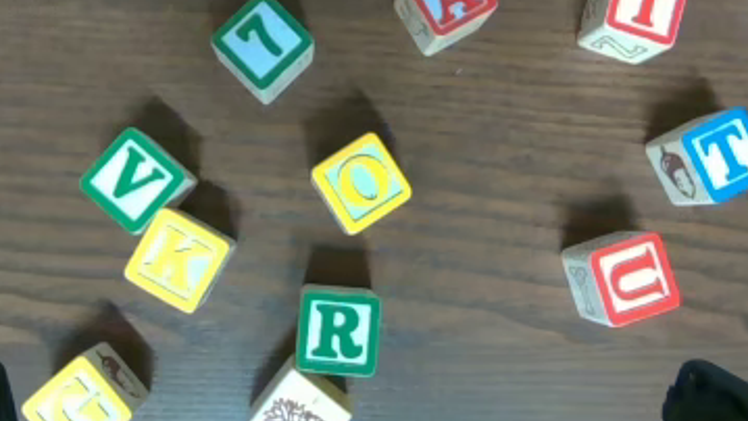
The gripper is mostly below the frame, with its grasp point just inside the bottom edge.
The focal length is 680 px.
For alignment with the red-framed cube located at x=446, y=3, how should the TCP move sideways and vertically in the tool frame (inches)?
Right by 1.8 inches and up by 0.4 inches.
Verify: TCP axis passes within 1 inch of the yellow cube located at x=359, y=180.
No.
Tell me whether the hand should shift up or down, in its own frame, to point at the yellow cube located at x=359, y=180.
Down.
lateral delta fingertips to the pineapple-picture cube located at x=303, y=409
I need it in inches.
Left by 0.4 inches.
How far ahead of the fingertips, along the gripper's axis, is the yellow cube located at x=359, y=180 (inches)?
6.3 inches.
